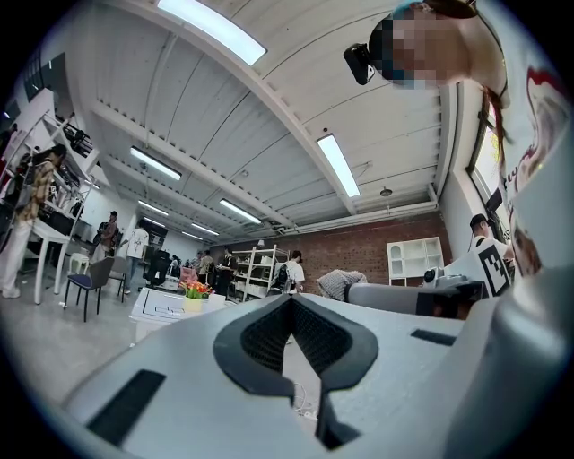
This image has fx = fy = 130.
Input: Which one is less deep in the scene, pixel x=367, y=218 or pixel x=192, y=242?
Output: pixel x=367, y=218
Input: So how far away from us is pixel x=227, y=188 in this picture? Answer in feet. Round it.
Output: 9 ft
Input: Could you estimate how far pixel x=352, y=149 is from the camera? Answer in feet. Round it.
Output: 6 ft
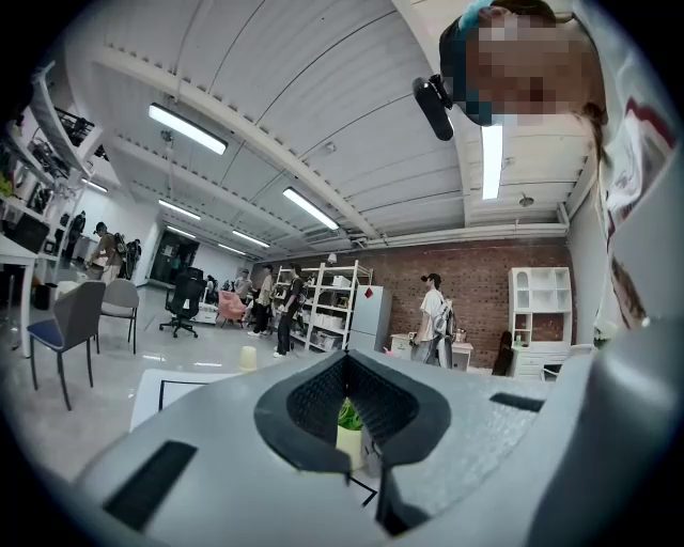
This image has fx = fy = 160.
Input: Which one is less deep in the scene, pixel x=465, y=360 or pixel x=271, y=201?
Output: pixel x=465, y=360
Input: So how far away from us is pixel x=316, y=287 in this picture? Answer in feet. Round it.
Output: 12 ft
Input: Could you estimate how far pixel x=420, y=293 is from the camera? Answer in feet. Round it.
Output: 10 ft
